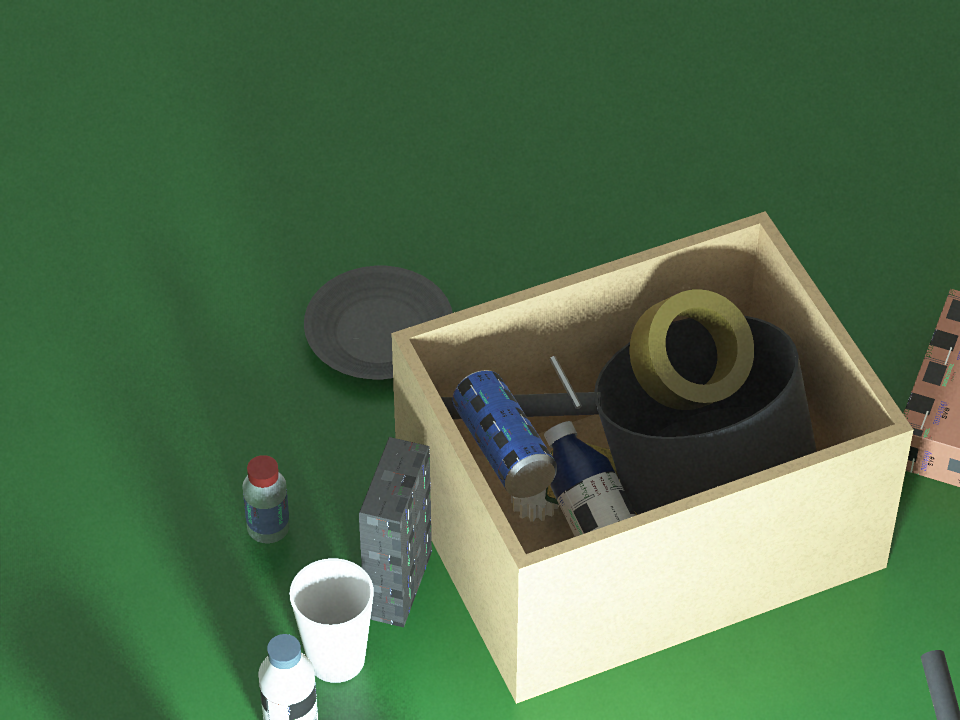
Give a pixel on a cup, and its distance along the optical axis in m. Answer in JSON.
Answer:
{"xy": [333, 616], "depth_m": 2.647}

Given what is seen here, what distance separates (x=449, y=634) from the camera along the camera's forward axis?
2672 millimetres

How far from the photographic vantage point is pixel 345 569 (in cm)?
259.7

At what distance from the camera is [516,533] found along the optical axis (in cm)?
274.6

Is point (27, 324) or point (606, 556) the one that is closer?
point (606, 556)

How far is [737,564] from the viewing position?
2.602 meters

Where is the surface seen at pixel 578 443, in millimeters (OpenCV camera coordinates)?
(96, 81, 2673)

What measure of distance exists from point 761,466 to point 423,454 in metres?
0.319

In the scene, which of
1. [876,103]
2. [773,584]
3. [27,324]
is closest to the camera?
[773,584]

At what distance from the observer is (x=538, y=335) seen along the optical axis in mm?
2705

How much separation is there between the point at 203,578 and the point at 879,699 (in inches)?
26.29

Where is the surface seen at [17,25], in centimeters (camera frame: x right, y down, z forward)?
(-54.0, -39.1, 321.7)

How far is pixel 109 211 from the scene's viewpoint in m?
3.028

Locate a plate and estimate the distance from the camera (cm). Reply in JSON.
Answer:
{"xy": [369, 317], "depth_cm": 292.5}

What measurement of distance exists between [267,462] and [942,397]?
685 mm

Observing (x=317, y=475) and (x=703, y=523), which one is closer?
(x=703, y=523)

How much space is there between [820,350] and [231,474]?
0.608 meters

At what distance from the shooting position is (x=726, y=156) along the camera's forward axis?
3.083m

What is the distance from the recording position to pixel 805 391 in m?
2.745
